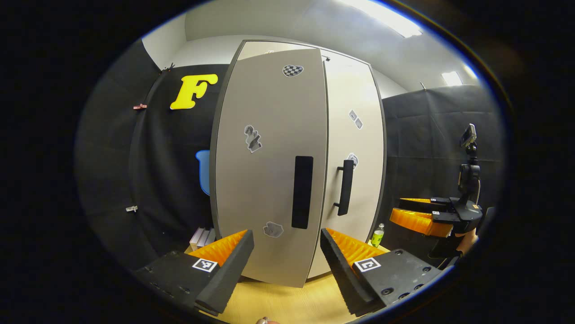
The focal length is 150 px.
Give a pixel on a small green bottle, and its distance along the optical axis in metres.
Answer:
(377,236), 0.620 metres

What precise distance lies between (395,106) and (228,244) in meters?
1.492

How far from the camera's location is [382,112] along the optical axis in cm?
38.2

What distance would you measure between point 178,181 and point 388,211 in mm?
1586

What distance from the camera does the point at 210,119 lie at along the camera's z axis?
2.587 ft

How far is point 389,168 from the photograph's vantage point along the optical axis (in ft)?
3.267

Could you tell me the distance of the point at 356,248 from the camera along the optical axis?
90 mm

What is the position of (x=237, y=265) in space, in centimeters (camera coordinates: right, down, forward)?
(-4.0, 9.2, 8.3)

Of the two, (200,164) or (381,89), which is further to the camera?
(381,89)

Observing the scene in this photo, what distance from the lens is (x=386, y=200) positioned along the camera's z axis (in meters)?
0.971

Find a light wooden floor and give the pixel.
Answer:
(310,301)

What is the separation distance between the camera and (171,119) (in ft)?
2.168

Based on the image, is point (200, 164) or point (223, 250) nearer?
point (223, 250)

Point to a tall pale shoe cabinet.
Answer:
(355, 90)

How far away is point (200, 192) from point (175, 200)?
0.198 m

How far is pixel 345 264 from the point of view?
7.0 centimetres

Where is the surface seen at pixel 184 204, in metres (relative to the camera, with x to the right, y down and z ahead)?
(-0.656, 0.295, 0.716)

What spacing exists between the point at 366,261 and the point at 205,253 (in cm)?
12.0

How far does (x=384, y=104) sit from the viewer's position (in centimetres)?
102.2

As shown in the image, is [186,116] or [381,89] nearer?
[186,116]
